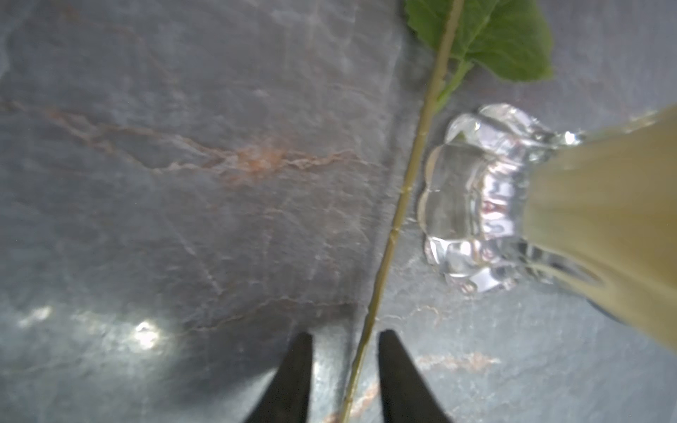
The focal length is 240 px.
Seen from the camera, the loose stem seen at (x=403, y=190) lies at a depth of 10.8 cm.
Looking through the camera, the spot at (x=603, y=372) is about 22.5 cm away.
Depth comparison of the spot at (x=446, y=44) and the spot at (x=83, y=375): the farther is the spot at (x=446, y=44).
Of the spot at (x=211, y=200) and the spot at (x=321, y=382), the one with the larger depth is the spot at (x=321, y=382).
